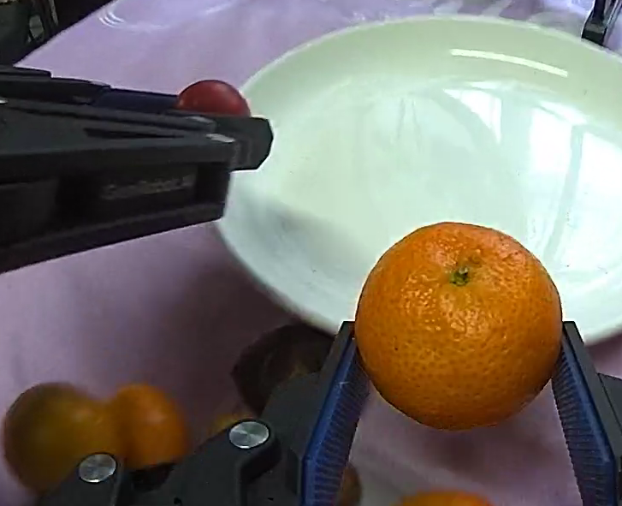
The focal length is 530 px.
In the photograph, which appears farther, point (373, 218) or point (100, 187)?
point (373, 218)

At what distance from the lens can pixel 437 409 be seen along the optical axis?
95mm

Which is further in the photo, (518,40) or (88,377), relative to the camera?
(518,40)

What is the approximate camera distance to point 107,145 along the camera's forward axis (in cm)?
8.5

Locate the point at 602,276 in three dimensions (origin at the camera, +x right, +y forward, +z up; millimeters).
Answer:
(122, 199, -12)

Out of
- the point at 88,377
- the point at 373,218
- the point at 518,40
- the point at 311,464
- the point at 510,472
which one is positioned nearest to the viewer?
the point at 311,464

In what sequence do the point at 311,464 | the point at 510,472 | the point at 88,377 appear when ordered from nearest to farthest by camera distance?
the point at 311,464 < the point at 510,472 < the point at 88,377

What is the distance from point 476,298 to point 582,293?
129 mm

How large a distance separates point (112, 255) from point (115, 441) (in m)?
0.13

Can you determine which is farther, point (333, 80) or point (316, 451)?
point (333, 80)

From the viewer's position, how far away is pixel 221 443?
0.08 m

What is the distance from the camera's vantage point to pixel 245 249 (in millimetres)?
216

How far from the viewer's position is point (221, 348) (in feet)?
0.72

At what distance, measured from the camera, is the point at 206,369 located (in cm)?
21.3

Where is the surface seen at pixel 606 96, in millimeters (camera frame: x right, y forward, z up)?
(171, 264, 92)

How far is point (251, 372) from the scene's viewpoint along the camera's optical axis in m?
0.19

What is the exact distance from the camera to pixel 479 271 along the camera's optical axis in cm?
9.8

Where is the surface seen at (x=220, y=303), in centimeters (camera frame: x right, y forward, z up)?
(-4.1, 23.3, -2.2)

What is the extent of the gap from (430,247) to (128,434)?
0.400 ft

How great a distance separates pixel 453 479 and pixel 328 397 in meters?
0.10

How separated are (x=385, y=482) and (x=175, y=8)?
17.47 inches

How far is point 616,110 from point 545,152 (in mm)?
57

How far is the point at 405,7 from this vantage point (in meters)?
0.39
